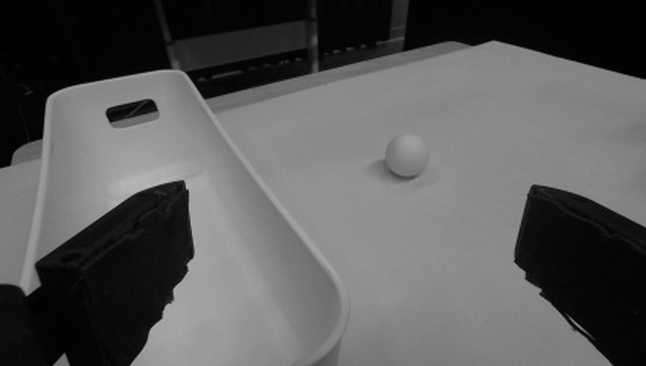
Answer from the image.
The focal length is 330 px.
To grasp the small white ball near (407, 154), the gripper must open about 38 millimeters.
